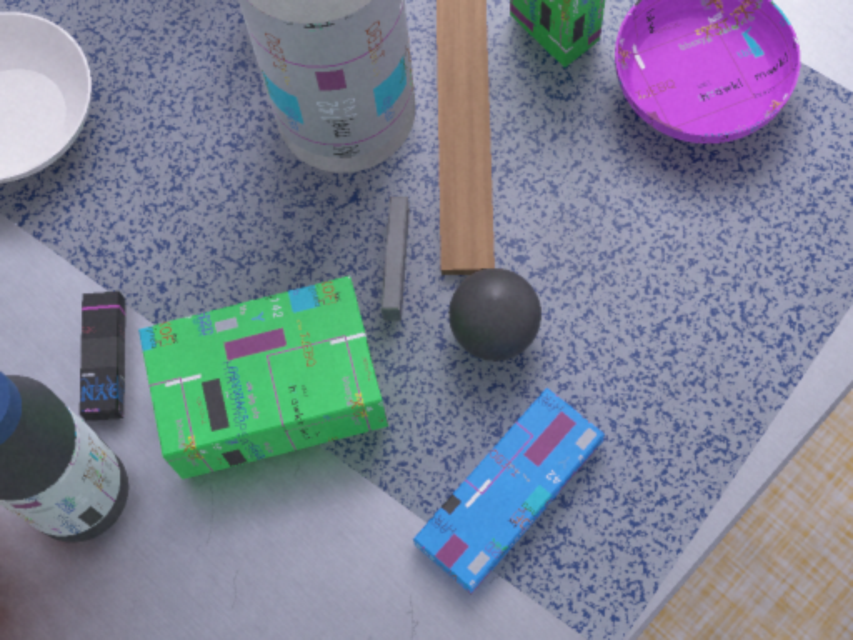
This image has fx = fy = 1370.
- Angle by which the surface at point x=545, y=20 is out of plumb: 0°
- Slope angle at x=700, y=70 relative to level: 0°
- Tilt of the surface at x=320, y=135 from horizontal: 90°
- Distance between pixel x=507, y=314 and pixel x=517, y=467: 6.4 cm
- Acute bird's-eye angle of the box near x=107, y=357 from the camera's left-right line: 86°
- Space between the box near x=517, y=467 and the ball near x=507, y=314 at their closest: 1.8 cm
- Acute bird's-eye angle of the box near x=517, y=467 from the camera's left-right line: 49°
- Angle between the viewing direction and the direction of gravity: 20°
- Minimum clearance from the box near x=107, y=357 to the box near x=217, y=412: 1.5 cm
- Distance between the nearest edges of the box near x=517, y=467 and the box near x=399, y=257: 7.1 cm
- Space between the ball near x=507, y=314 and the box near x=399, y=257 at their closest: 2.2 cm
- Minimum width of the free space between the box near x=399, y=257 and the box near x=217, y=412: 0.9 cm
